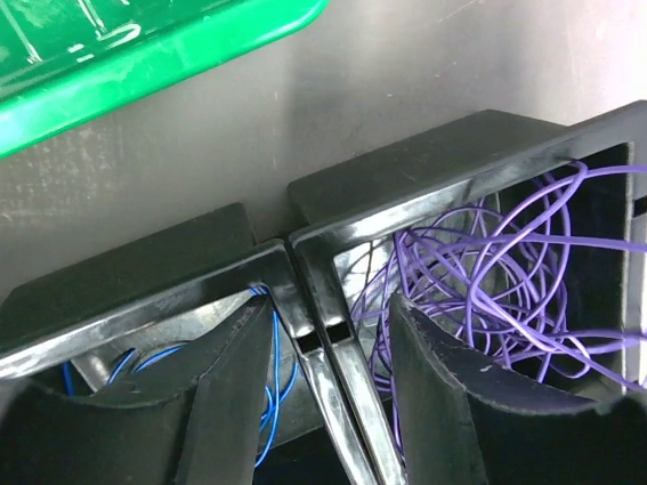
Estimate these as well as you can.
1. Camera-to-surface at (58, 369) range in cm? Digits only.
19.5
2. The surface at (623, 280) closer than the surface at (257, 363)?
no
3. Which is the closer of the two, the surface at (54, 146) or the surface at (585, 85)?
surface at (54, 146)
4. How far is the surface at (436, 64) from me, looking through this camera in cm? Digits only.
19.0
5. If you measured straight from the surface at (294, 106) to the surface at (585, 85) with a ruler, what would you get in cm? Digits only.
14.2
